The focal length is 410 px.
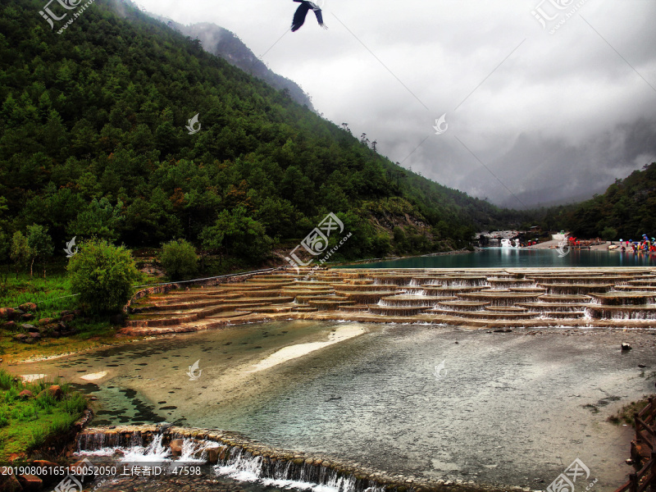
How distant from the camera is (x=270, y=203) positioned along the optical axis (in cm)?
6941

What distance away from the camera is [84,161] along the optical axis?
65887mm

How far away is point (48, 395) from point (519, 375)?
16.5m

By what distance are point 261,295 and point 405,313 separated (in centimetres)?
1287

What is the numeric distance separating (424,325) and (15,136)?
214 feet

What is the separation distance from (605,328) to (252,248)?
130 feet

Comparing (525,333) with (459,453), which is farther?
(525,333)

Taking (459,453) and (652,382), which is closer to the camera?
(459,453)

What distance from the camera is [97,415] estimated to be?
1301 centimetres

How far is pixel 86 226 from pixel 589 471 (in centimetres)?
4496

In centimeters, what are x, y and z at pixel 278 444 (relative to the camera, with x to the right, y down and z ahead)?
(-132, 526, 1095)

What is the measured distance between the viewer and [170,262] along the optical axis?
1485 inches

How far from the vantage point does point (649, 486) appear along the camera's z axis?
7.48 metres

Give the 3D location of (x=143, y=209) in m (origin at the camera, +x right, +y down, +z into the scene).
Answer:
(-23.44, -4.63, 52.05)

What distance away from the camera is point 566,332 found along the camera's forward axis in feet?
74.4

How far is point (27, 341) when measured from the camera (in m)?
21.4

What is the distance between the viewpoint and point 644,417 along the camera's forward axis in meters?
10.1

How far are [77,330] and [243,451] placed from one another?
59.7 feet

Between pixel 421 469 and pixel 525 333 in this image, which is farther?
pixel 525 333

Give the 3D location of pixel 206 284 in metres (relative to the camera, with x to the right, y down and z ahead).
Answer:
(-11.77, 3.69, 39.63)

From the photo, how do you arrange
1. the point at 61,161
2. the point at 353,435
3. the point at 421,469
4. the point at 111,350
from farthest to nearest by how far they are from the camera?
the point at 61,161 → the point at 111,350 → the point at 353,435 → the point at 421,469

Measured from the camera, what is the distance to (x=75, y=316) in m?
25.0

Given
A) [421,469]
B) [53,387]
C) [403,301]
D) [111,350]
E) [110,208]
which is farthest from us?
[110,208]
